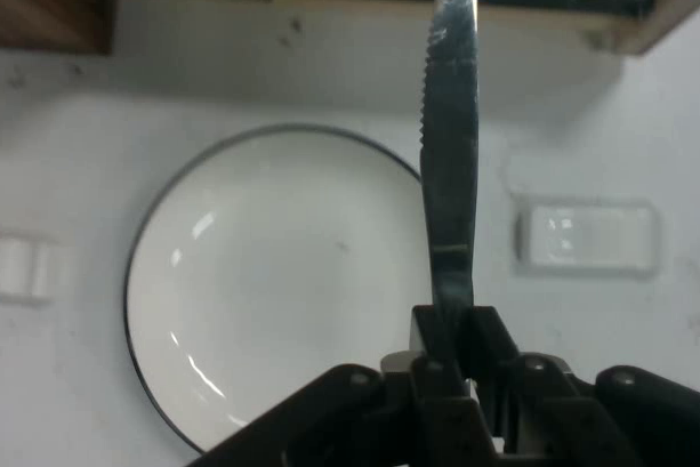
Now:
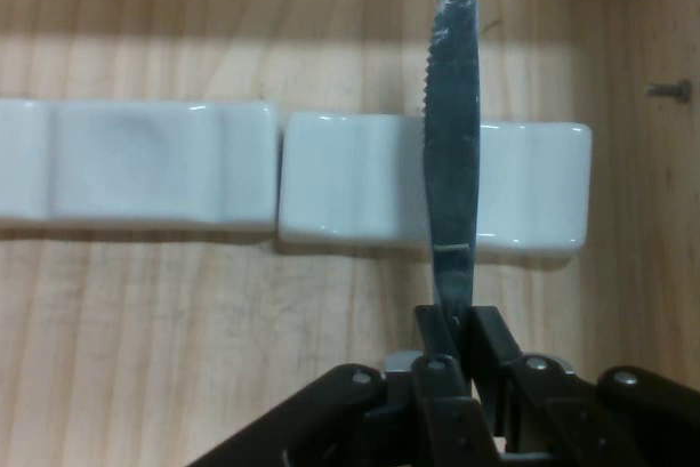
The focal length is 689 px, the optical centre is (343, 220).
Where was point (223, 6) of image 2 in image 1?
out of view
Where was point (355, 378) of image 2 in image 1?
on the gripper
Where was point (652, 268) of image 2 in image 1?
out of view
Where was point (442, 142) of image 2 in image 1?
moved
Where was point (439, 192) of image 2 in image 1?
moved
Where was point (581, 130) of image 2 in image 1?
out of view
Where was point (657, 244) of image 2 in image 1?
out of view
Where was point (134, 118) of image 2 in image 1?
out of view
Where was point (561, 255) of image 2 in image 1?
out of view
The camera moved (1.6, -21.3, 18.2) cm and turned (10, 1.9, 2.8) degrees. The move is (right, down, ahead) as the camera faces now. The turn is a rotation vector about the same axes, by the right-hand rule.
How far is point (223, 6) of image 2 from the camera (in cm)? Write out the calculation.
In image 1: out of view, so can't triangulate
Estimated depth ~ 28.0 cm
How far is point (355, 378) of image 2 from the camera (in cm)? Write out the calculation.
In image 1: it moves with the camera, so can't triangulate
Estimated depth ~ 13.4 cm
